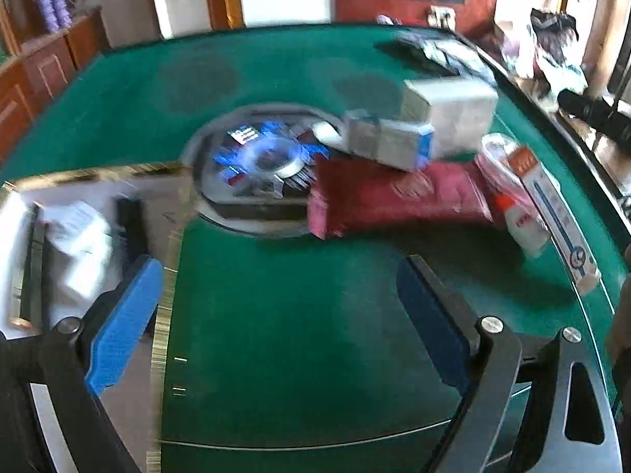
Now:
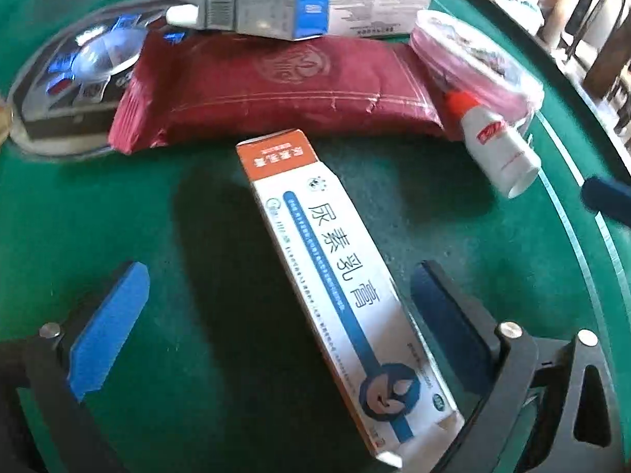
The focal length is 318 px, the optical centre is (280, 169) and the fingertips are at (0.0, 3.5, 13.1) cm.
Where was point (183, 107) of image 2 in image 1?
[350, 211]
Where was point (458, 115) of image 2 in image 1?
[504, 211]
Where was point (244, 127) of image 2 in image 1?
[388, 225]
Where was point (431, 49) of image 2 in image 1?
[489, 168]
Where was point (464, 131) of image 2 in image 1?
[507, 222]
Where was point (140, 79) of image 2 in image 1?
[318, 190]
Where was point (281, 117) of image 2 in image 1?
[410, 220]
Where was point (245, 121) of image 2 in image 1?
[388, 222]
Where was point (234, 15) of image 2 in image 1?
[374, 148]
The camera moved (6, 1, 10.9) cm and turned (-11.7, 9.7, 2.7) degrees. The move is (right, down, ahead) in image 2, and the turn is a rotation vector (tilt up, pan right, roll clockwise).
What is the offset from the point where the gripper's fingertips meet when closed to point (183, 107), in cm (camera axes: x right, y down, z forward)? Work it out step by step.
Same point in image 1: (350, 211)
Lens distortion: too large to triangulate
Depth by eye ≈ 13.6 cm
Right of the camera ≈ -4.4 cm
Down from the camera ≈ -2.8 cm
From the fingertips = (right, down, depth) − fingertips = (-4.4, -2.8, 13.6) − (0.0, 3.5, 13.1) = (-4.4, -6.3, 0.5) cm
Would closing now pinch that exact spot? no
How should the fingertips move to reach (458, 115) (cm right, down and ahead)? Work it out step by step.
Same point in image 1: (504, 211)
Lens distortion: too large to triangulate
Depth by eye ≈ 15.1 cm
Right of the camera ≈ 9.6 cm
Down from the camera ≈ -2.9 cm
From the fingertips = (right, down, depth) − fingertips = (9.6, -2.9, 15.1) − (0.0, 3.5, 13.1) = (9.6, -6.4, 2.0) cm
Would closing now pinch that exact spot? no
